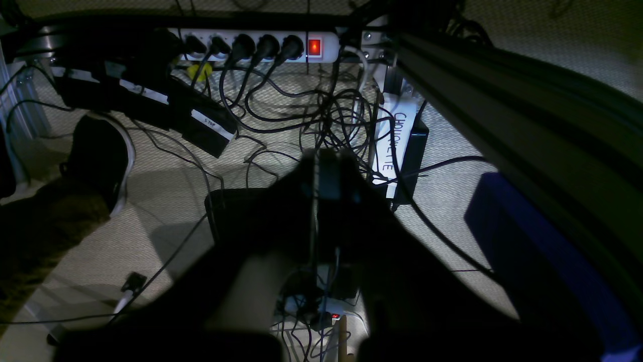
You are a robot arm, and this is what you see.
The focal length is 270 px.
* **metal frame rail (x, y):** 502,91
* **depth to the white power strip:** 46.4 cm
